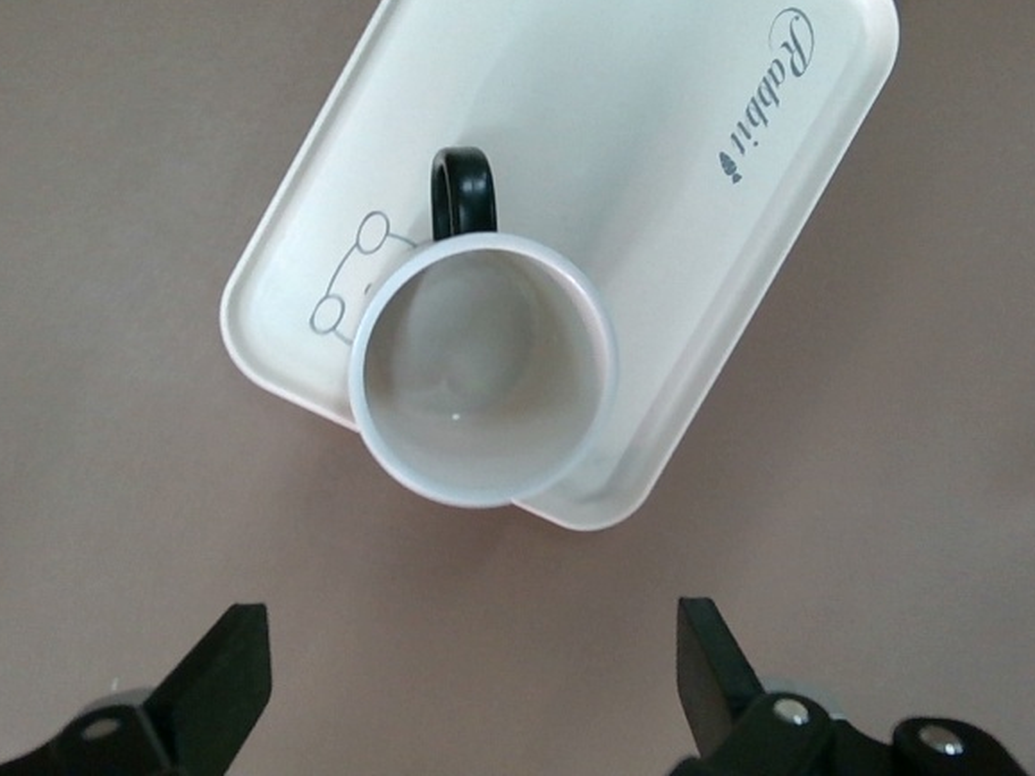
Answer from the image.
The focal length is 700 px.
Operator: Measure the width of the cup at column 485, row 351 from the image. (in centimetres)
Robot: 9.4
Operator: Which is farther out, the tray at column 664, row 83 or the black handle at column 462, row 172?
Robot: tray
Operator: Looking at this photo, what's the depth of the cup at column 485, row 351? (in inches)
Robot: 12.7
